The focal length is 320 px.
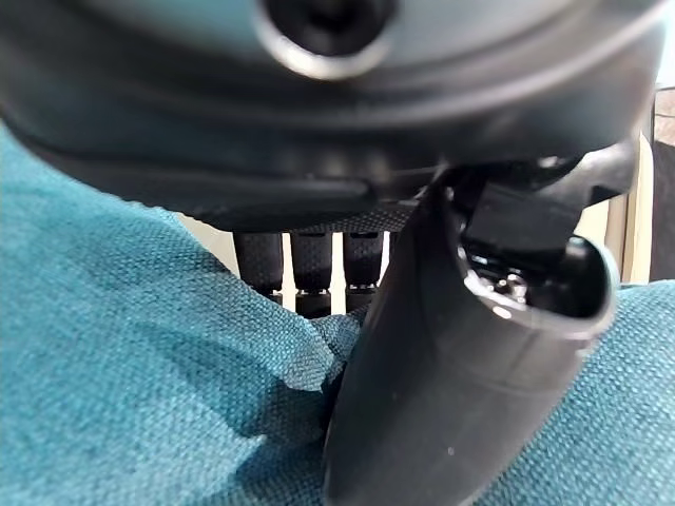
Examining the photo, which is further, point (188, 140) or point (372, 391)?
point (372, 391)

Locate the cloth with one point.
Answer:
[128, 381]

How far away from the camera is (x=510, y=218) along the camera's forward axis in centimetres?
6.3

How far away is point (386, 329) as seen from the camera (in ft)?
0.245

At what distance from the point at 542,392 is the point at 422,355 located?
0.024 meters

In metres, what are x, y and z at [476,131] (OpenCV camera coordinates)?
(0.020, -0.022, 0.052)

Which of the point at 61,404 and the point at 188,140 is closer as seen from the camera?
the point at 188,140

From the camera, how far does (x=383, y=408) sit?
0.075 metres

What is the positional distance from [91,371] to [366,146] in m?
0.088

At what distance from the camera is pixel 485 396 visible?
0.064m

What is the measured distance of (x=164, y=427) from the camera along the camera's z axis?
77mm

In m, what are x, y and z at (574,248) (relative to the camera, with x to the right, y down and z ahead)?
(0.047, -0.004, 0.068)

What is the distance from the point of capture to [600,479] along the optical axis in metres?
0.076

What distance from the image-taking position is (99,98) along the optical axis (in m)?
0.048

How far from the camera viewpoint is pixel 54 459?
0.225ft

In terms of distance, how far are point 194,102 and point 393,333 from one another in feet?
0.188

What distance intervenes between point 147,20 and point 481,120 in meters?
0.048

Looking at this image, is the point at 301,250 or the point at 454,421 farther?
the point at 301,250
